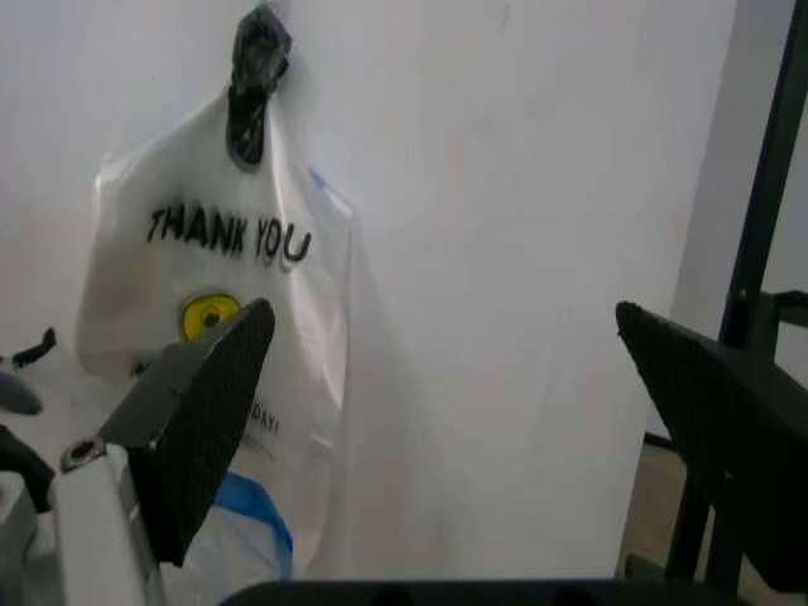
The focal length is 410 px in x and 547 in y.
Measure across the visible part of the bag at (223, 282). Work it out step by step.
True size ≈ 25.7 cm
Edges: (88, 271), (345, 293)
Apparent size = √((345 − 88)² + (293 − 271)²) = 258 px
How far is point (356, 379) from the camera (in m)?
0.48
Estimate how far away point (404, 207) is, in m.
0.47
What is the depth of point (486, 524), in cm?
48.1
